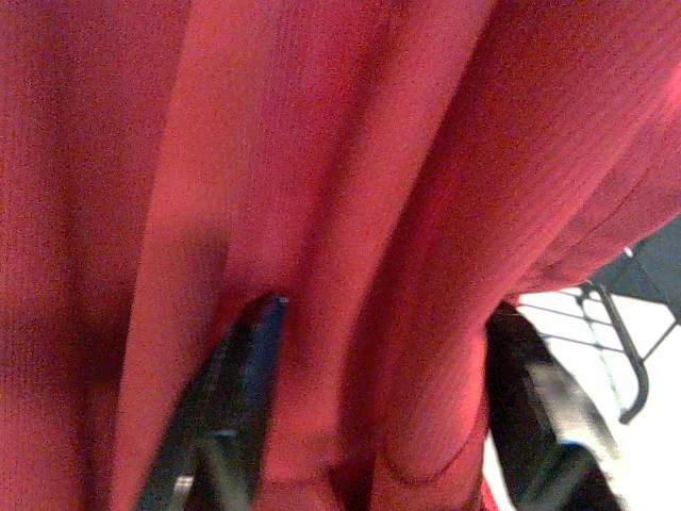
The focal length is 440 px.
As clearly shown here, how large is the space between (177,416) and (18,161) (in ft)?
0.188

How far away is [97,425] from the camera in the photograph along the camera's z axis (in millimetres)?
109

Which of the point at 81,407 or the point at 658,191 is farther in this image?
the point at 81,407

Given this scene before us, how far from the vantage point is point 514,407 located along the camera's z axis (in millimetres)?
73

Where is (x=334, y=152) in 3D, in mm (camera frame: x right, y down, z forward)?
(-2, -20, 87)

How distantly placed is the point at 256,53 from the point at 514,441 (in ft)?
0.261

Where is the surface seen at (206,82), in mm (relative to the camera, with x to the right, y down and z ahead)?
(-23, -30, 74)

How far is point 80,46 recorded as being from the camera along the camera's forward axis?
0.258ft

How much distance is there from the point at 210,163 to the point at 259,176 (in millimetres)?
12

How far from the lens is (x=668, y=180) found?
0.079 meters

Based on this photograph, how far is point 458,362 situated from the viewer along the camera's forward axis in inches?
2.82

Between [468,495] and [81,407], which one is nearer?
[468,495]

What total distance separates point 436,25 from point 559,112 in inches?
0.95

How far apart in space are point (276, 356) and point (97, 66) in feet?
0.220

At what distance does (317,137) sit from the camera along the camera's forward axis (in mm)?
86

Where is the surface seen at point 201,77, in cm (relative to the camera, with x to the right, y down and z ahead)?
(-2.4, -3.0, 7.3)

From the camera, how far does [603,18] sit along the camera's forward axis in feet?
0.187

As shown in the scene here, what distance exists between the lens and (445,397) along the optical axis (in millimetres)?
74

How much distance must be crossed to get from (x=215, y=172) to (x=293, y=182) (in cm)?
1.7

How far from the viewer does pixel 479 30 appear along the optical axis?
0.227ft

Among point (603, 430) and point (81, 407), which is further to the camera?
point (81, 407)
